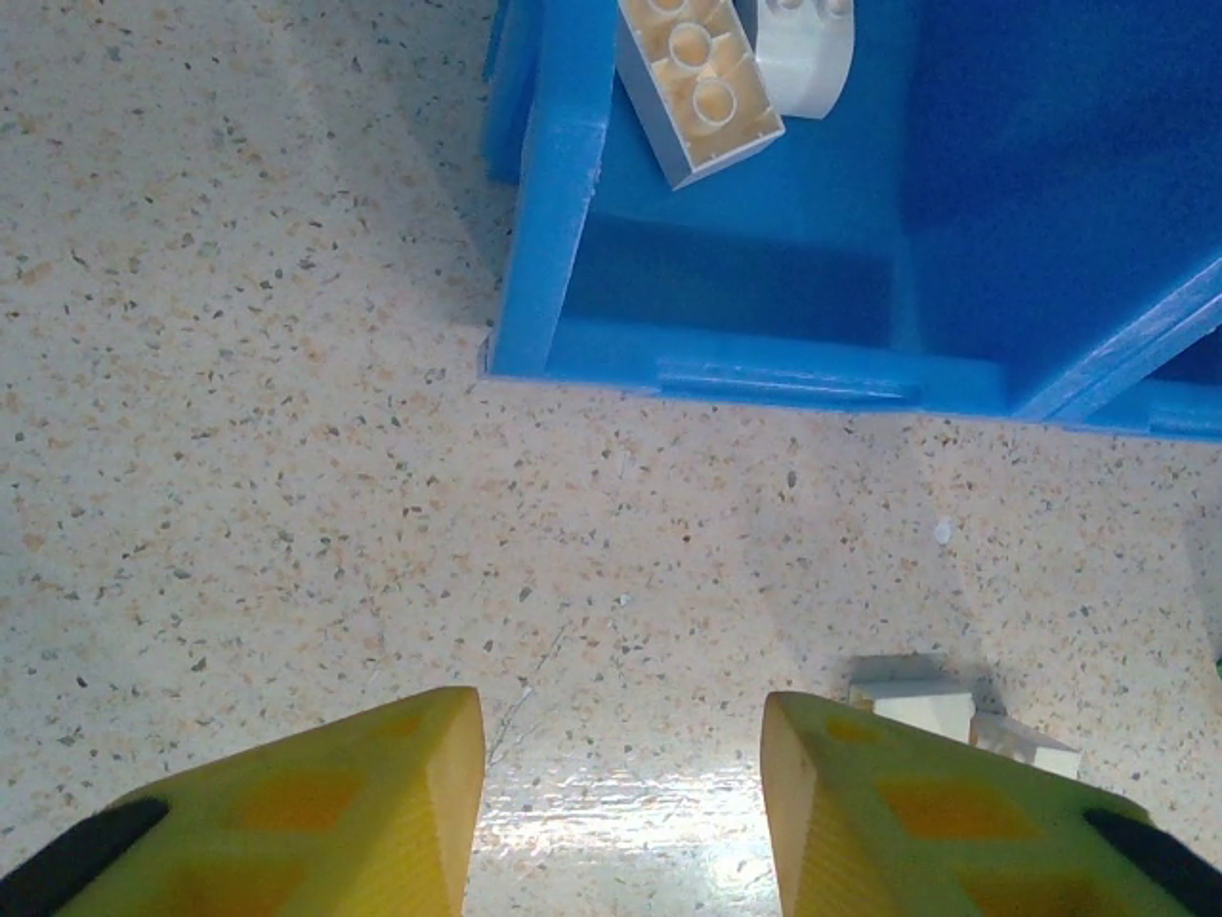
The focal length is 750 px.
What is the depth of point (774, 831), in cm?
8.7
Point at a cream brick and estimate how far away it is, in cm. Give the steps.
Pixel: (695, 86)
Edges: (633, 101), (750, 51)
Apparent size = √((750 − 633)² + (101 − 51)²) = 127 px
Physical size ≈ 3.6 cm
Depth = focal length × physical size / apparent size = 750 × 3.6 / 127 = 21.3 cm
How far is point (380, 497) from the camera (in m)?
0.21
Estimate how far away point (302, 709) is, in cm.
21.0
